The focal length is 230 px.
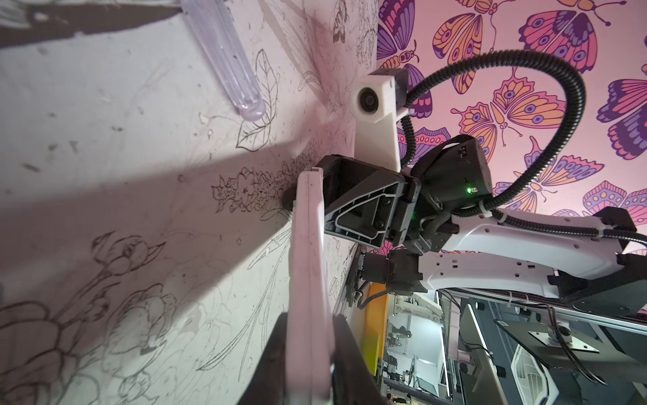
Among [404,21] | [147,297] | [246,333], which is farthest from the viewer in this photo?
[404,21]

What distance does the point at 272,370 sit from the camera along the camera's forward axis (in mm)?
65

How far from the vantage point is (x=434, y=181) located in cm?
25.2

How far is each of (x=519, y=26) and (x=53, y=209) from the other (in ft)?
2.68

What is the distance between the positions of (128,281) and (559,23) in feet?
2.77

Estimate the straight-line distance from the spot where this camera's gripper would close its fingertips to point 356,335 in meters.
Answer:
0.66

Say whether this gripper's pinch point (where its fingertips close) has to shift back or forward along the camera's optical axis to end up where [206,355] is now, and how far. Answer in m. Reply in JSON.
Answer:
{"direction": "forward", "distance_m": 0.032}

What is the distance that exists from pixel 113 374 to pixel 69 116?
85mm

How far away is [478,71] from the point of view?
1.912ft

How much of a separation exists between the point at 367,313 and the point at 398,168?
0.70 meters

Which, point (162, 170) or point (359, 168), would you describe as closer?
point (162, 170)

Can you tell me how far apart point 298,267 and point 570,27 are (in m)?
0.80

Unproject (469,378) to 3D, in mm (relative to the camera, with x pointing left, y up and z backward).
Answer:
(-536, -568, -766)

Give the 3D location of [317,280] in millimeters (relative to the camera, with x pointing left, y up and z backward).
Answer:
(-3, -31, -90)

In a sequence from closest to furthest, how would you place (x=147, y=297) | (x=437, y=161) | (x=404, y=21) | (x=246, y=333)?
(x=147, y=297) < (x=246, y=333) < (x=437, y=161) < (x=404, y=21)

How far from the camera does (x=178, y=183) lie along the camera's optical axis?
0.334 feet

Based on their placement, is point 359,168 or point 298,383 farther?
point 359,168

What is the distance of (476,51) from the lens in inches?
22.46

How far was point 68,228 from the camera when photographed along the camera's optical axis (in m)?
0.07

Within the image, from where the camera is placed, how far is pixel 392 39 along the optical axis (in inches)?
24.60

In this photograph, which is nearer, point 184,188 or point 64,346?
point 64,346

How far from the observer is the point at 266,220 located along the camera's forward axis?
171 millimetres

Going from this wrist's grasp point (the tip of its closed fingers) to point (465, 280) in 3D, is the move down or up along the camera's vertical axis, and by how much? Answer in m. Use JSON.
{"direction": "down", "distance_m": 0.086}

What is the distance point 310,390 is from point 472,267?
0.45 meters

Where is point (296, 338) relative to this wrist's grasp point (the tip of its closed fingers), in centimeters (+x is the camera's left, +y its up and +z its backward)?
(0.4, 1.0, 2.3)

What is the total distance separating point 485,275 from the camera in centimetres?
38.4

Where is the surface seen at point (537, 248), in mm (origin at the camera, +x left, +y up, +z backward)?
(-285, -60, -284)
